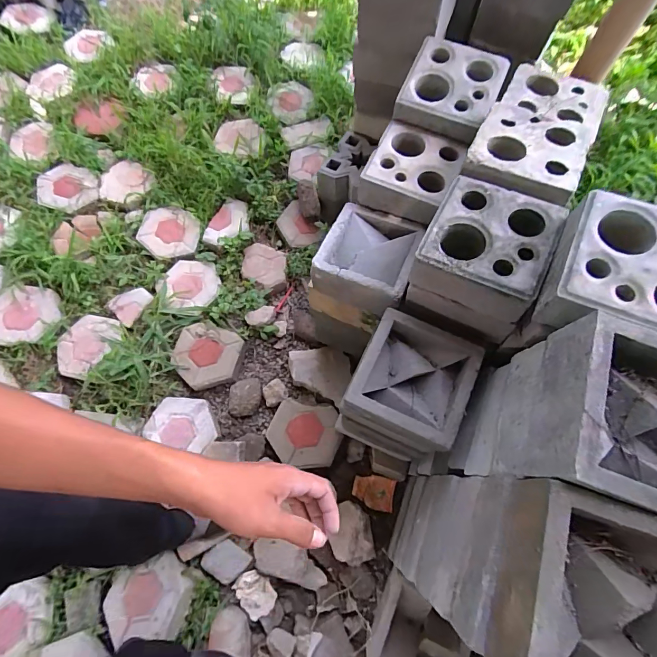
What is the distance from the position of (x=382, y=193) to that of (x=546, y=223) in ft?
1.077

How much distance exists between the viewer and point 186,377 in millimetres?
1123

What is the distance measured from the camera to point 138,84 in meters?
1.539

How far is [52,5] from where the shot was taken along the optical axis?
5.321 ft

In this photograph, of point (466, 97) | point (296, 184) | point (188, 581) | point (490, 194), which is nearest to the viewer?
point (490, 194)

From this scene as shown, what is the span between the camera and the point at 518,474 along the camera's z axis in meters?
0.505

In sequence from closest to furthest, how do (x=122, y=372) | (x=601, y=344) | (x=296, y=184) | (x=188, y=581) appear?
1. (x=601, y=344)
2. (x=188, y=581)
3. (x=122, y=372)
4. (x=296, y=184)

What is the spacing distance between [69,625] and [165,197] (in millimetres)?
1254

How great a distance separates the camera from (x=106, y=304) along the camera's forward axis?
4.107 feet

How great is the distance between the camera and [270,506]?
0.322 m

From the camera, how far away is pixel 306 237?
1.367m

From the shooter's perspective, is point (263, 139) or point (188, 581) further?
point (263, 139)

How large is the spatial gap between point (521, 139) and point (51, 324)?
1.376 metres

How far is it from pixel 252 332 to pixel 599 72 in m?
1.139

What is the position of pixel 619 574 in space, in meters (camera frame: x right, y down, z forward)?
(0.303, 0.255, 0.403)

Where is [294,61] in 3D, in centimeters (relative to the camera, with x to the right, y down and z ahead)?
(-14.4, -112.6, 163.4)

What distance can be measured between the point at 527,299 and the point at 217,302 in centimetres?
89.3

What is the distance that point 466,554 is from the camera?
21.50 inches

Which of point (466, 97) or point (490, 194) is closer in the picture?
point (490, 194)

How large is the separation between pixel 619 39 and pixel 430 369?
909mm

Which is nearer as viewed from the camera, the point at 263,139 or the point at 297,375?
the point at 297,375

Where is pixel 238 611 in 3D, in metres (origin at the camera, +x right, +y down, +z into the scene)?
(-0.221, 0.695, 0.952)

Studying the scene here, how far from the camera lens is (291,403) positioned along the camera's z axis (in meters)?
1.113
